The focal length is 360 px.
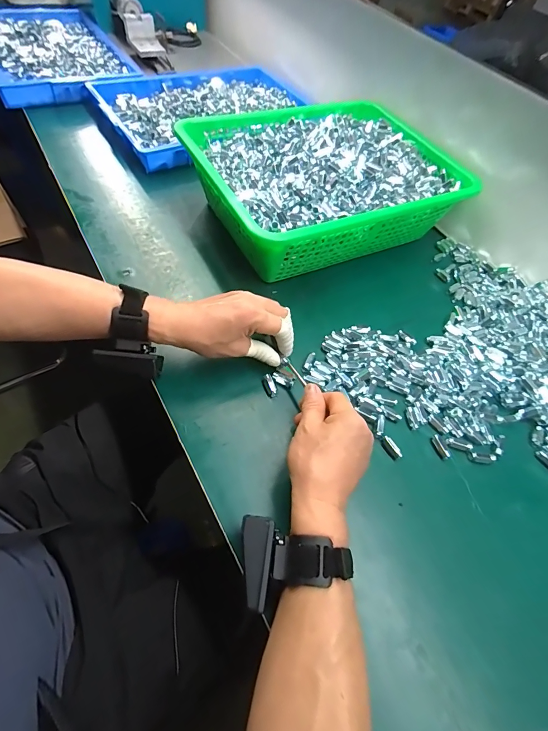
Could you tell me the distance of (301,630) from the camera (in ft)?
0.858

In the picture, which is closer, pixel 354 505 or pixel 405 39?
pixel 354 505

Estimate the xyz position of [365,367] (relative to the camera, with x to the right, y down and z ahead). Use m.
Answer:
(0.116, 0.002, 0.455)

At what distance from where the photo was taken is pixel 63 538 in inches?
17.56

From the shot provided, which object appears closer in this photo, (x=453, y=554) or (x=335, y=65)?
(x=453, y=554)

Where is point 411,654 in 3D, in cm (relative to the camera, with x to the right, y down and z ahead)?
(11.8, 24.7, 30.8)

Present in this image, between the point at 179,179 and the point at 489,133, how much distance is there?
0.517m

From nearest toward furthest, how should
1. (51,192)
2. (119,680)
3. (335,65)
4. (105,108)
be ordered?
(119,680) → (105,108) → (335,65) → (51,192)

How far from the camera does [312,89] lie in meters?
0.826

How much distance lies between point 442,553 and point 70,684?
0.405 metres

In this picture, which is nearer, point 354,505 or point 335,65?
point 354,505

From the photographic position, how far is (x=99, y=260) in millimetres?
520

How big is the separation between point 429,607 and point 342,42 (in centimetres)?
94.1

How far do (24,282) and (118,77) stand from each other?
27.85 inches

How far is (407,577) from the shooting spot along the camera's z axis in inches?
13.44

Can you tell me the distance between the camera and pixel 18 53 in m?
0.802

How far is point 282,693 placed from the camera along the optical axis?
24.4cm

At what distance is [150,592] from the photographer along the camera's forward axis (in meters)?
0.444

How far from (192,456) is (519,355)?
17.43 inches

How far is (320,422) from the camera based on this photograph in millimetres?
351

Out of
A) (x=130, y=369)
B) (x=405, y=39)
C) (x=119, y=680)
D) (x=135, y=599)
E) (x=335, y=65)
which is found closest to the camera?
(x=119, y=680)

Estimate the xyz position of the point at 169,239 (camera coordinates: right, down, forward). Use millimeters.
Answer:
(-164, -199, 567)
